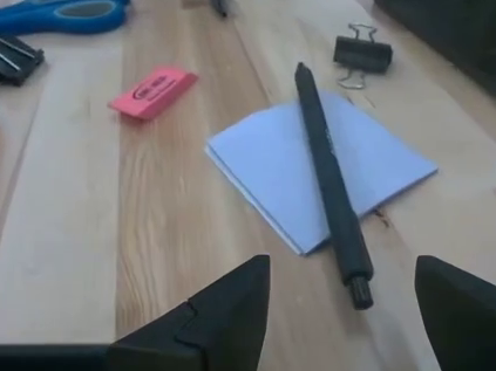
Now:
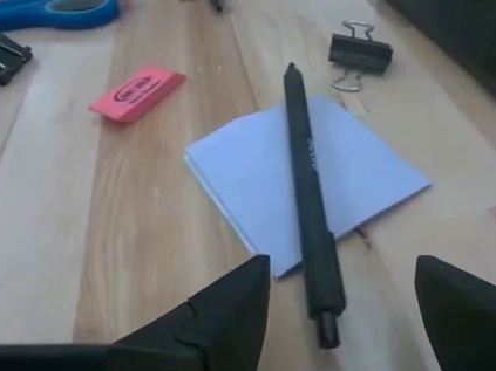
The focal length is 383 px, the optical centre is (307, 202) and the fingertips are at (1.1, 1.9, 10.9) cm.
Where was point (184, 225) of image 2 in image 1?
[211, 210]
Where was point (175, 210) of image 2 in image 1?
[201, 196]
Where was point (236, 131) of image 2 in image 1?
[253, 125]
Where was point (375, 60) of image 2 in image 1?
[376, 60]
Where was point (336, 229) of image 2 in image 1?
[357, 208]
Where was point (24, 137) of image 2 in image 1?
[45, 134]
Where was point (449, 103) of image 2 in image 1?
[448, 99]
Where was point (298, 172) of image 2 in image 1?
[317, 160]
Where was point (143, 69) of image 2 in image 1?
[157, 69]
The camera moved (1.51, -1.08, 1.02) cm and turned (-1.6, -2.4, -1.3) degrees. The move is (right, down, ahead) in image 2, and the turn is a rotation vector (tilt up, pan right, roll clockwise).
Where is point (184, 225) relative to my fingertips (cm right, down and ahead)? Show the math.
Same point in image 1: (211, 210)
Lens distortion: small
Corrected for the turn = (211, 210) rotated by (1.6, 2.4, 1.3) degrees = (228, 197)
Shift in x = 228 - 184 = 44 px
Pixels from centre = 228 - 307 = -79 px
Depth = (focal length * move right - pixels from centre * move ahead) / shift = (383 * 1.51 - (-79) * 1.02) / 44 = (578.33 - (-80.58)) / 44 = 658.91 / 44 = 15.0 cm
Right of the camera = (x - centre x) * depth / focal length = (184 - 307) * 15.0 / 383 = -4.8 cm
Down from the camera = (y - centre y) * depth / focal length = (225 - 202) * 15.0 / 383 = 0.9 cm
Offset = (right, down, depth) - fingertips = (-4.8, 0.9, 15.0) - (1.1, 1.9, 10.9) = (-5.9, -1.0, 4.1) cm
If I closed now, would that point be between the fingertips? no
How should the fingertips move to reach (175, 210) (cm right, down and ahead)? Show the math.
Same point in image 1: (201, 196)
Lens distortion: small
Corrected for the turn = (201, 196) rotated by (1.6, 2.4, 1.3) degrees = (218, 183)
Shift in x = 218 - 175 = 43 px
Pixels from centre = 218 - 307 = -89 px
Depth = (focal length * move right - pixels from centre * move ahead) / shift = (383 * 1.51 - (-89) * 1.02) / 43 = (578.33 - (-90.78)) / 43 = 669.11 / 43 = 15.6 cm
Right of the camera = (x - centre x) * depth / focal length = (175 - 307) * 15.6 / 383 = -5.4 cm
Down from the camera = (y - centre y) * depth / focal length = (210 - 202) * 15.6 / 383 = 0.3 cm
Offset = (right, down, depth) - fingertips = (-5.4, 0.3, 15.6) - (1.1, 1.9, 10.9) = (-6.5, -1.6, 4.7) cm
If I closed now, would that point be between the fingertips? no
